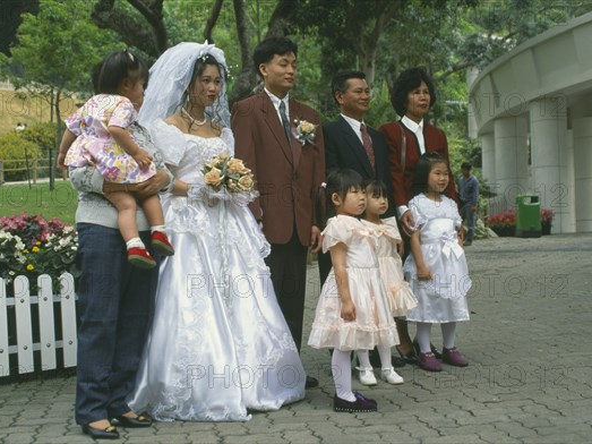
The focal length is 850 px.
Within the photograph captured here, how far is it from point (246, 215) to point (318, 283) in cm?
791

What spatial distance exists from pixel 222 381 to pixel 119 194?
1.31 m

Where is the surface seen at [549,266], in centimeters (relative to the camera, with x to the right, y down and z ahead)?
(458, 81, 1532)

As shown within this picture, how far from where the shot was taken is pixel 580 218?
3117 centimetres

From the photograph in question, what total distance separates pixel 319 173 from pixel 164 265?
1465mm

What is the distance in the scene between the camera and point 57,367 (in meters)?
6.83

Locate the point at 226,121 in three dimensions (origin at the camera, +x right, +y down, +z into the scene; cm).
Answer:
(-50, -72, 609)

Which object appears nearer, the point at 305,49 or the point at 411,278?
the point at 411,278

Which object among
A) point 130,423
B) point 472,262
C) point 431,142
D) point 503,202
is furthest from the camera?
point 503,202

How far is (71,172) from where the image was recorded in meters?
5.04

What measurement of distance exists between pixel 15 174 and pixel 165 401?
3004cm

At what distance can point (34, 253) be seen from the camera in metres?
7.00

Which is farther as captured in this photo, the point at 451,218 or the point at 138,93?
the point at 451,218

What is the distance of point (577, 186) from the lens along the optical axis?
31.5 m

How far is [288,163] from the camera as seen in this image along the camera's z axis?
20.2ft

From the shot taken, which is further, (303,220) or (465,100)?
(465,100)

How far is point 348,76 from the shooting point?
6804 millimetres

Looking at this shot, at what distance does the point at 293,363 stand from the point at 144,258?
1419 mm

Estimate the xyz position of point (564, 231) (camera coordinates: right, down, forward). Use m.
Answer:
(9.48, 0.34, 29.93)

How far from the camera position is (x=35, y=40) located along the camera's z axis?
28314mm

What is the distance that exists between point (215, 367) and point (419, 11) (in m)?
23.0

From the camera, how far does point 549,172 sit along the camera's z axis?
28.2m

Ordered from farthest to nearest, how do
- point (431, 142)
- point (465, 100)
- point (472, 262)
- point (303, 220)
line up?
point (465, 100), point (472, 262), point (431, 142), point (303, 220)
